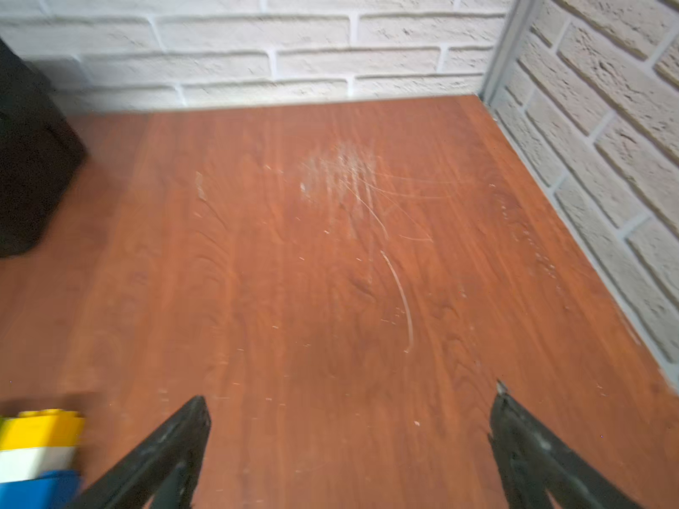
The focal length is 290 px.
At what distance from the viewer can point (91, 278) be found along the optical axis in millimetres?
341

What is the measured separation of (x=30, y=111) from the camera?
362 mm

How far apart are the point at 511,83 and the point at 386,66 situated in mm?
231

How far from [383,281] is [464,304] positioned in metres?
0.094

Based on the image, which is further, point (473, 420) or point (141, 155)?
point (141, 155)

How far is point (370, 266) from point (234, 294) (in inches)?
6.18

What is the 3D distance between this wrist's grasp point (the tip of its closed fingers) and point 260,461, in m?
0.197

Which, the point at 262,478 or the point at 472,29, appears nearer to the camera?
the point at 262,478

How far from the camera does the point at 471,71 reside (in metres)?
0.529

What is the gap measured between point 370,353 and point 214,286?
187 mm

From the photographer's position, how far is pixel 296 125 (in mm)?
502

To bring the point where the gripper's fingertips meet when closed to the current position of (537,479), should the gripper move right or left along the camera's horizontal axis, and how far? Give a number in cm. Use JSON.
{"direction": "right", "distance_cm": 4.2}

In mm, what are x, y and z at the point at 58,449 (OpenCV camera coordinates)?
(-226, 148, 247)

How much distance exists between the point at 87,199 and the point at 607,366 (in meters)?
0.654

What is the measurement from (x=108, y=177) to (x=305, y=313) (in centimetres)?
35.5

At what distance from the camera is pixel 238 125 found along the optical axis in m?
0.502

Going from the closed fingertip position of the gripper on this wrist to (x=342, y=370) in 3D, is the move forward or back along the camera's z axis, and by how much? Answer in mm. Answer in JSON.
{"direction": "forward", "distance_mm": 184}

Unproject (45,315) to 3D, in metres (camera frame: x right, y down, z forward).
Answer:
(-0.306, 0.059, 0.318)

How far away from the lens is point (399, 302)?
0.315 meters

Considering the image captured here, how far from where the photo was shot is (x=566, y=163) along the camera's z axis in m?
0.407

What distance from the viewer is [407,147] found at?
47.1 cm

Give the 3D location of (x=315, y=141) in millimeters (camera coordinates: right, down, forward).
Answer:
(-39, -174, 476)

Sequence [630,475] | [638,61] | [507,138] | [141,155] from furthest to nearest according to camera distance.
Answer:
[507,138]
[141,155]
[638,61]
[630,475]

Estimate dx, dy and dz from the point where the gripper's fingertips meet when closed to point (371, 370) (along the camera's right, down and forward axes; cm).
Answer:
(2.5, 5.6, 18.2)

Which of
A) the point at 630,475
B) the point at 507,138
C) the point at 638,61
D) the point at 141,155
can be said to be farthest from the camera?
the point at 507,138

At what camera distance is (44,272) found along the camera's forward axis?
1.136 ft

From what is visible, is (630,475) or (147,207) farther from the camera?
(147,207)
